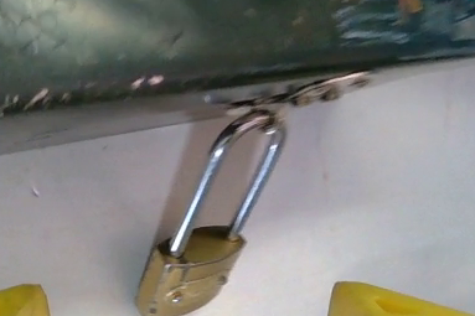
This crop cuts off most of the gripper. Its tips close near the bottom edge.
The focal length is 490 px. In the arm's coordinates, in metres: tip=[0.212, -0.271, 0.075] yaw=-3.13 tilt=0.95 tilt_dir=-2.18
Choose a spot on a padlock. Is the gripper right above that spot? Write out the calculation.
Padlock: at (189, 267)
Spot straight below the gripper: (60, 289)
Error right in the image ≈ 0.027 m
Error up in the image ≈ 0.007 m
Image right, in the arm's axes = (cos(yaw), sin(yaw)) = (cos(-3.13), sin(-3.13)) = (-1.000, -0.012)
Image up, in the arm's axes = (-sin(yaw), cos(yaw)) = (0.012, -1.000)
Move = error right × image right + error up × image up = 0.027 × (-1.000, -0.012) + 0.007 × (0.012, -1.000) = (-0.027, -0.007) m
Target = tip + move = (0.212, -0.271) + (-0.027, -0.007) = (0.185, -0.278) m
Distance to move = √((-0.027)² + (-0.007)²) = 0.028 m
Lined up (within 0.02 m)? 0.028 ≥ 0.02, so no
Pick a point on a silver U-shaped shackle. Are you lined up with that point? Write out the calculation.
Silver U-shaped shackle: at (267, 122)
Spot straight below the gripper: (60, 289)
Error right in the image ≈ 0.025 m
Error up in the image ≈ 0.041 m
Image right, in the arm's axes = (cos(yaw), sin(yaw)) = (cos(-3.13), sin(-3.13)) = (-1.000, -0.012)
Image up, in the arm's axes = (-sin(yaw), cos(yaw)) = (0.012, -1.000)
Move = error right × image right + error up × image up = 0.025 × (-1.000, -0.012) + 0.041 × (0.012, -1.000) = (-0.025, -0.041) m
Target = tip + move = (0.212, -0.271) + (-0.025, -0.041) = (0.187, -0.312) m
Distance to move = √((-0.025)² + (-0.041)²) = 0.048 m
Lined up (within 0.02 m)? 0.048 ≥ 0.02, so no
